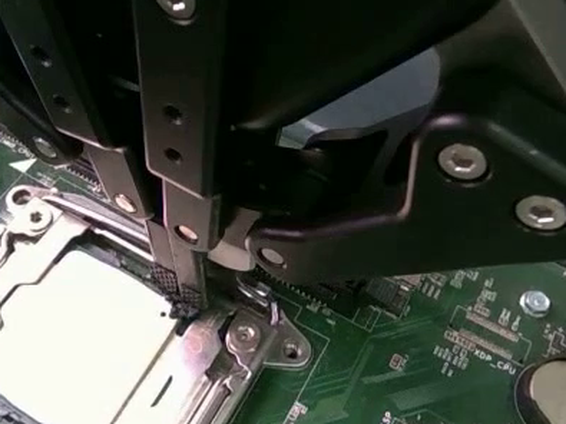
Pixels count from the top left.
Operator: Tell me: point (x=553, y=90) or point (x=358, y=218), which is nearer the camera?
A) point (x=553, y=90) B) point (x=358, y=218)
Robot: A
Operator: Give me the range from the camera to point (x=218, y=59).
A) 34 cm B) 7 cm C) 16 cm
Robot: B
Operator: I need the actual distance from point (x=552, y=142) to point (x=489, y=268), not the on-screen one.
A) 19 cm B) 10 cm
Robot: B
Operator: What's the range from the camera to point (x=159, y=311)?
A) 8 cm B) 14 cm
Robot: B
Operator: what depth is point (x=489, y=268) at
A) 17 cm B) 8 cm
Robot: A
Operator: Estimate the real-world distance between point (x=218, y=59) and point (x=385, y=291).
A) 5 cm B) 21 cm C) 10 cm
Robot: C
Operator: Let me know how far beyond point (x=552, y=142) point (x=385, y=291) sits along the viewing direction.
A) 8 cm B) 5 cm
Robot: A
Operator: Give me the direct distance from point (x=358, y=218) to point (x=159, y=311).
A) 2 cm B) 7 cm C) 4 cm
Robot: B
